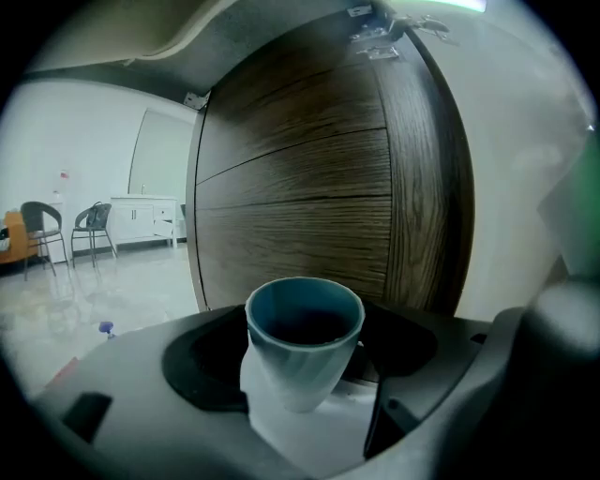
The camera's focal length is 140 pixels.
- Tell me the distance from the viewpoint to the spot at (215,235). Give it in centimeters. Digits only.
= 22.9
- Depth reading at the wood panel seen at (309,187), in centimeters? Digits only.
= 12.9
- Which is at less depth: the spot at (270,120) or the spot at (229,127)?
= spot at (270,120)
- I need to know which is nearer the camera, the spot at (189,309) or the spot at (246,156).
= spot at (246,156)
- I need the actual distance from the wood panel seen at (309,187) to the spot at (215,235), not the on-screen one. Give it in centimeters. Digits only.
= 19.5
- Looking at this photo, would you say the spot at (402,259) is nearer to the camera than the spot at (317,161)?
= yep
